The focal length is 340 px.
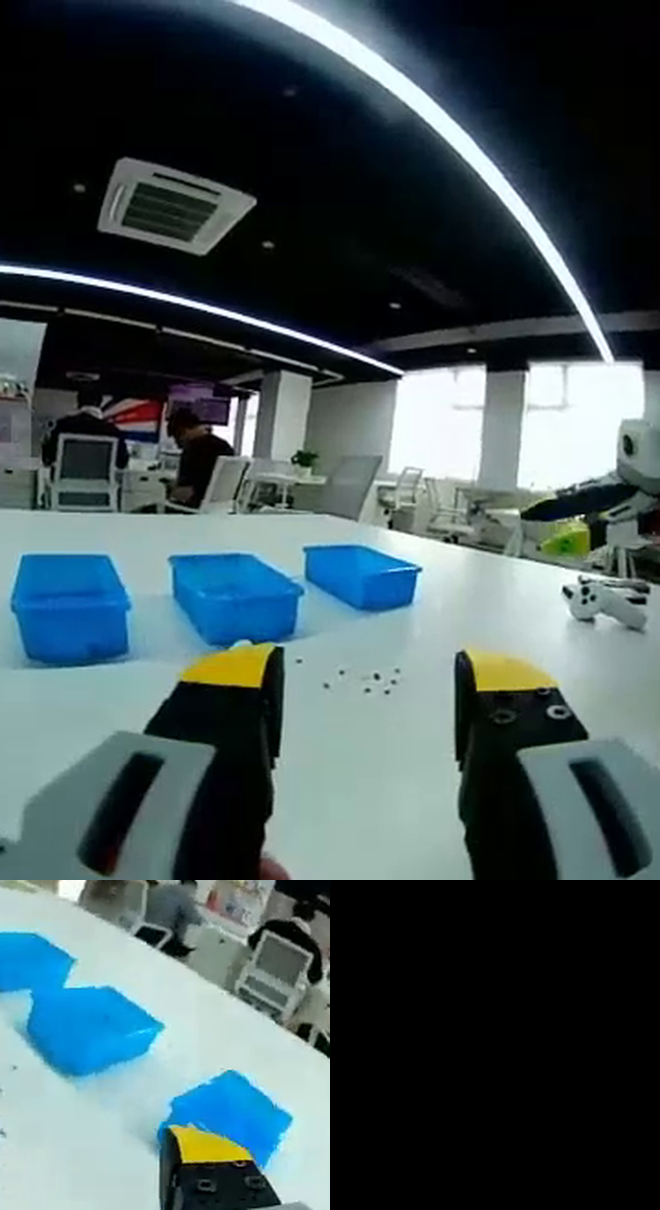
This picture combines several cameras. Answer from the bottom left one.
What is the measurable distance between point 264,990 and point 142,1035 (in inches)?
92.79

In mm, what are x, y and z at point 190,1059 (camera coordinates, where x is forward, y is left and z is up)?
(600, -46, -26)

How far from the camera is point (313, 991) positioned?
2.727 meters

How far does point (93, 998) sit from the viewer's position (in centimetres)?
52.4

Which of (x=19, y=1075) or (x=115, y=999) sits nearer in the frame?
(x=19, y=1075)

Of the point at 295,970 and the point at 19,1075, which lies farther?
the point at 295,970

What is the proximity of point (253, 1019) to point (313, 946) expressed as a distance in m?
1.809

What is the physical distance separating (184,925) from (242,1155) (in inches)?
127.14

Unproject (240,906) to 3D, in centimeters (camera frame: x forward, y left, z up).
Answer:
(377.4, -96.6, 157.1)

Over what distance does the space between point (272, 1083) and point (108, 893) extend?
4.233m

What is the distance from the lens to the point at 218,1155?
0.331 feet

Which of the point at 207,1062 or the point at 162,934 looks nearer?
the point at 207,1062

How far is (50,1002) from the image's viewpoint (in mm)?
448

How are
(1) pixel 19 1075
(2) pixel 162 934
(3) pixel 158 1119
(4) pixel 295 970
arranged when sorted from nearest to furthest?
(1) pixel 19 1075, (3) pixel 158 1119, (4) pixel 295 970, (2) pixel 162 934

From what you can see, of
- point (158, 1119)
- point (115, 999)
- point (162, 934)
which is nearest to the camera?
point (158, 1119)

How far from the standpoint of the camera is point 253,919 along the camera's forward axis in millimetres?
3762

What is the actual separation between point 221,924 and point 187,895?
39.24 inches

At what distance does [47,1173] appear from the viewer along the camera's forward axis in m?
0.280

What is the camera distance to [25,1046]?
408 mm

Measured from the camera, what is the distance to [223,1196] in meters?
0.082

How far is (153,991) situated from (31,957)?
0.309 m

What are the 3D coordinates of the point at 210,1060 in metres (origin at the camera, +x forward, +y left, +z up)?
(0.632, -0.084, -0.031)

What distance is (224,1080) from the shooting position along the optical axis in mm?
490
